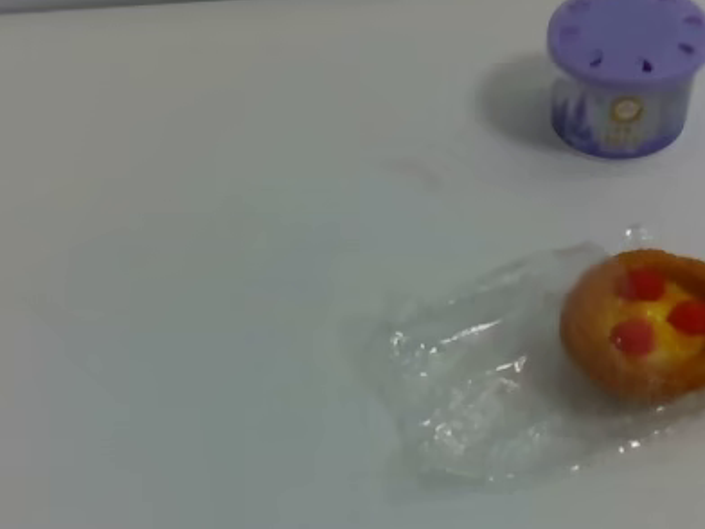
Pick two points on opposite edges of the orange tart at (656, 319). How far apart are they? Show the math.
Physical span ≈ 6.4 cm
Edges: (636, 399), (672, 256)
Span in pixels = √((672 - 636)² + (399 - 256)²) = 147 px
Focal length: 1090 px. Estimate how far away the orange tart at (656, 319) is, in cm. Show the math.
Depth = focal length · physical span / span in pixels = 1090 · 6.4 / 147 = 47.5 cm
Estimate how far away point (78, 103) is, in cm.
60.4
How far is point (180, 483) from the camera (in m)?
0.437
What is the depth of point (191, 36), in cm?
64.1
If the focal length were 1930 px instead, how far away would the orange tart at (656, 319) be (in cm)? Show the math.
Depth = focal length · physical span / span in pixels = 1930 · 6.4 / 147 = 84.0 cm
